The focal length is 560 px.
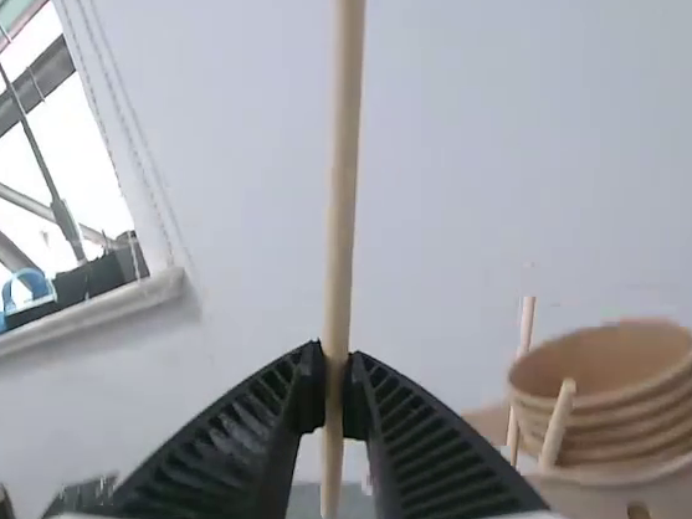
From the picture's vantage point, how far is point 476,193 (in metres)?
0.46

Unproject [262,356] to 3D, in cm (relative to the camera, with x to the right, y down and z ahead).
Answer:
(-9.8, 11.5, 67.0)

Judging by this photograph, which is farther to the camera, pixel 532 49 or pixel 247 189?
pixel 247 189

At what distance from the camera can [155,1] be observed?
1.970ft

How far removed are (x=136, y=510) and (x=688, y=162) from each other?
0.41 metres

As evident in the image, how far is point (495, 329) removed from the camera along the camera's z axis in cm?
49.0

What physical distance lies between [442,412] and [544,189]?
14.58 inches

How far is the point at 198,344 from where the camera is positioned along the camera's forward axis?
0.73 metres

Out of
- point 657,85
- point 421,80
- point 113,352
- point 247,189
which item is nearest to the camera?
point 657,85

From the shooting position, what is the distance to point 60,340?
914mm

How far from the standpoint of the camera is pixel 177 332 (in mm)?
748

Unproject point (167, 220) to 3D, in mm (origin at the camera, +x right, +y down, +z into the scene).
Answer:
(-218, -48, 698)

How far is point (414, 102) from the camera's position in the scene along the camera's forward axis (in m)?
0.47

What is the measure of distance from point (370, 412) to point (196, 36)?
1.869ft

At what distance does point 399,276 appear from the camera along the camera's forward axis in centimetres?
52.9

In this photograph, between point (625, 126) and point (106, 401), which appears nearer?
point (625, 126)

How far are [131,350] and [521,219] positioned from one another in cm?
60.0

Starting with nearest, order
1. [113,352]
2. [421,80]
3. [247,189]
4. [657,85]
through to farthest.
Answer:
[657,85]
[421,80]
[247,189]
[113,352]

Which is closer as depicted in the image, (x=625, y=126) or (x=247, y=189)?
(x=625, y=126)

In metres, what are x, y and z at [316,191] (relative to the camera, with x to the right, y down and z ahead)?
(-0.030, -0.068, 0.559)

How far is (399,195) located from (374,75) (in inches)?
4.21

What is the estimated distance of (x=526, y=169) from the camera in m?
0.43

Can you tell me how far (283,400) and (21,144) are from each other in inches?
38.70
